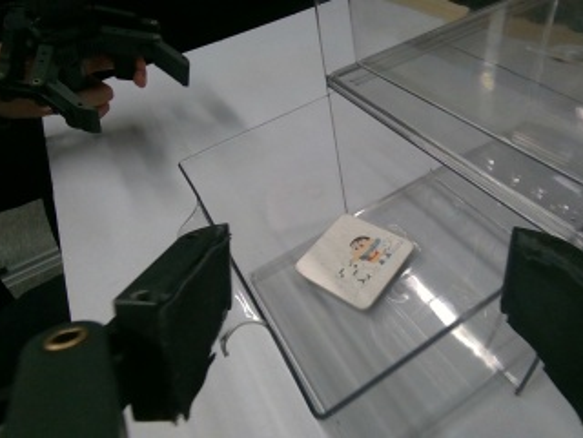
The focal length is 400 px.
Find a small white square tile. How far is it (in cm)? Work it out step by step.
Pixel: (356, 258)
Edges: (330, 293), (376, 224)
Span in the image = √((376 − 330)² + (293 − 224)²) = 83 px
Actual span ≈ 5.7 cm
Depth = focal length × actual span / span in the image = 400 × 5.7 / 83 = 27.5 cm
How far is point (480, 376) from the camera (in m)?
0.205
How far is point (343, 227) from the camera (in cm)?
27.7
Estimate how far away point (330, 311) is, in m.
0.244
